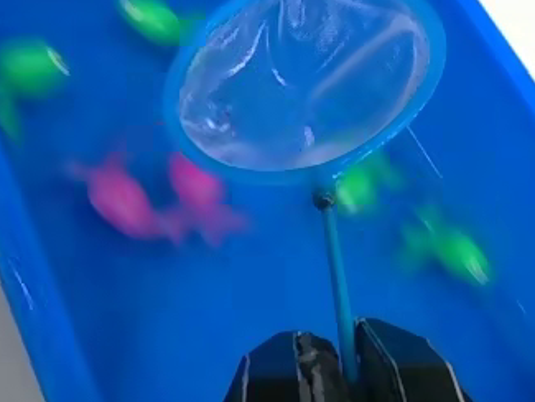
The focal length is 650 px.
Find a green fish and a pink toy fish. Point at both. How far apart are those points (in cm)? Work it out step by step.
Green fish: pixel (433, 241), depth ≈ 26.6 cm
Pink toy fish: pixel (203, 210), depth ≈ 22.4 cm
Offset in the image plane ≈ 9.0 cm
Depth offset = 26.6 - 22.4 = 4.2 cm
Distance = √(offset in the image plane² + depth offset²) = √(9.0² + 4.2²) = 9.9 cm
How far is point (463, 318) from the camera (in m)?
0.257
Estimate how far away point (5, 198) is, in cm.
15.7
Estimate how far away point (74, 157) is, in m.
0.215
